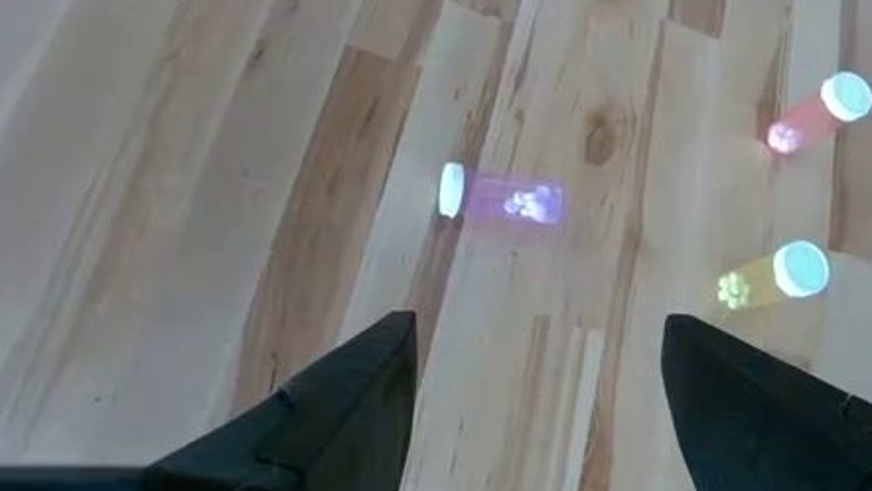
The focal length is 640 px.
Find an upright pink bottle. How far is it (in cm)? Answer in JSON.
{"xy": [815, 111], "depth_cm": 35.9}
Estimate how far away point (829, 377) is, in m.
0.365
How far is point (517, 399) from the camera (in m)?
0.321
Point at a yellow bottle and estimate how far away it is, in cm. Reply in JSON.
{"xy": [770, 277], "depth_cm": 31.6}
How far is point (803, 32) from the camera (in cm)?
43.5
